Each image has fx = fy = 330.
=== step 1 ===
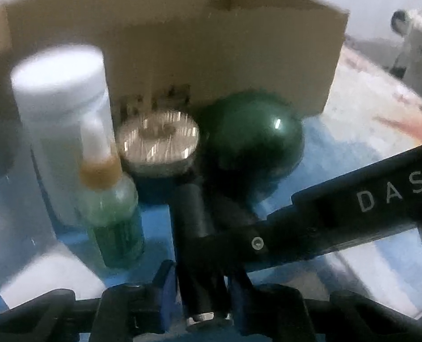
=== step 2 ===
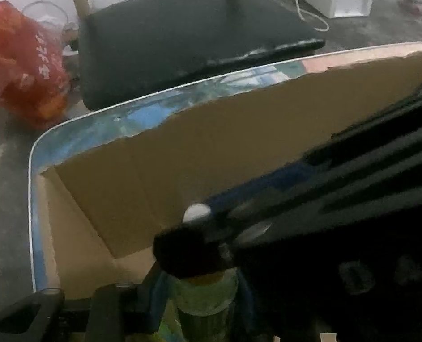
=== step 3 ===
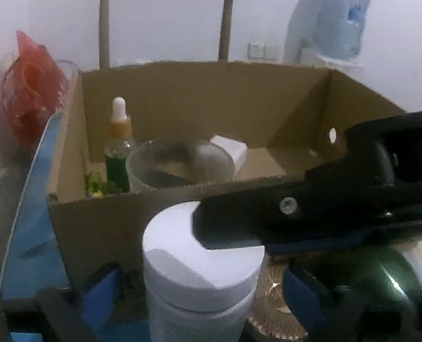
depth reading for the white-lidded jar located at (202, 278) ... 11.5 cm
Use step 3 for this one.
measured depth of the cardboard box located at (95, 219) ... 14.5 cm
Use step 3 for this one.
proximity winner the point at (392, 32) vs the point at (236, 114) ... The point at (236, 114)
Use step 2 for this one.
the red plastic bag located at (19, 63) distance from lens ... 75.8 cm
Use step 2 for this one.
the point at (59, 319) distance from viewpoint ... 8.1 cm
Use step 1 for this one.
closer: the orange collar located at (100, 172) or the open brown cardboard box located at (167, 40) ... The orange collar
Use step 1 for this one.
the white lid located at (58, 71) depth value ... 15.7 cm
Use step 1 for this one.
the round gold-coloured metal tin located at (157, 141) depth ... 22.3 cm
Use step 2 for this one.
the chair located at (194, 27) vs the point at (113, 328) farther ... The chair located at (194, 27)
